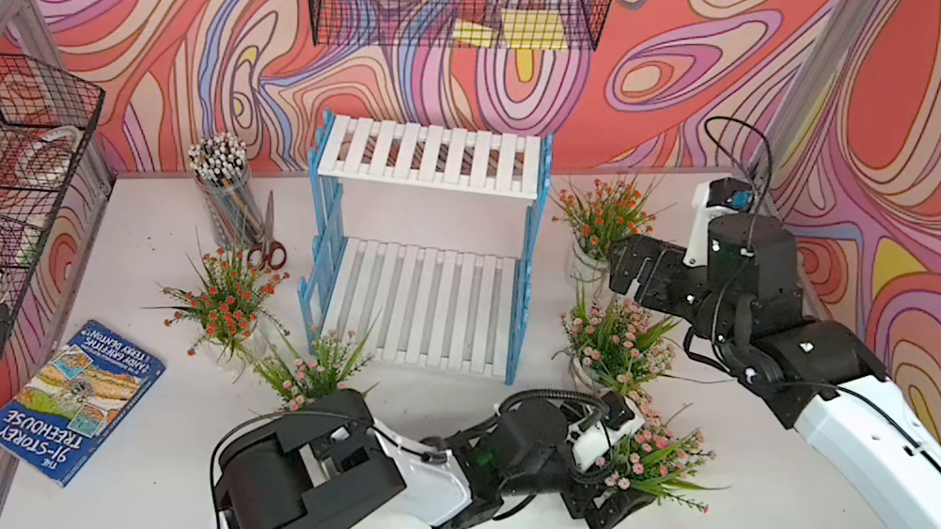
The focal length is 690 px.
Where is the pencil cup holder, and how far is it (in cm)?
(217, 161), 98.6 cm
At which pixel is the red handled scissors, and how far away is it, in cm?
(271, 254), 111.1 cm
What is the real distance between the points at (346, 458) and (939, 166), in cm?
82.3
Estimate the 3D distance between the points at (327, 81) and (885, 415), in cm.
87.9
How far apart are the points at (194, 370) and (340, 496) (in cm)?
53.6
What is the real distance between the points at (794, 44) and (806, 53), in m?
0.028
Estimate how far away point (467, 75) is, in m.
1.126
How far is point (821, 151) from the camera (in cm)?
111.7
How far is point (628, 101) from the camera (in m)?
1.169
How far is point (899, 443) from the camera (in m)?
0.479
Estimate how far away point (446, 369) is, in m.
0.969
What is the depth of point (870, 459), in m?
0.478
